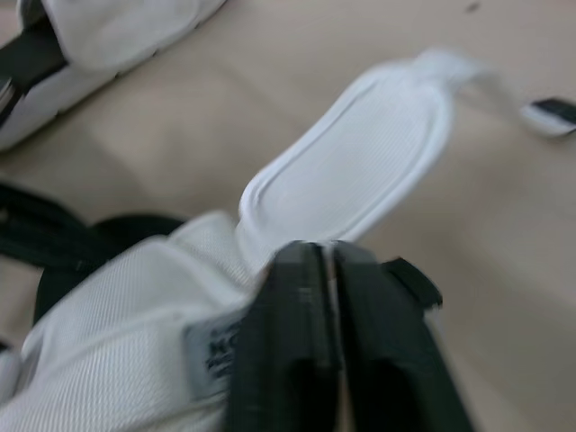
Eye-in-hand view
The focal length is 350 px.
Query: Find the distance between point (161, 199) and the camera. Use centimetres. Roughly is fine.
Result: 21 centimetres
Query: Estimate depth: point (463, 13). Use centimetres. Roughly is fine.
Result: 23 centimetres
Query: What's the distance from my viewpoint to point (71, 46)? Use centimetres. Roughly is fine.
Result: 22 centimetres
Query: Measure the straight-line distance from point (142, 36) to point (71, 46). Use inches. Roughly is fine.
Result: 2 inches
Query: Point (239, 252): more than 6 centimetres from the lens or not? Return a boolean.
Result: True
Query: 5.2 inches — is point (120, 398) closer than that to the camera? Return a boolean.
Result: True
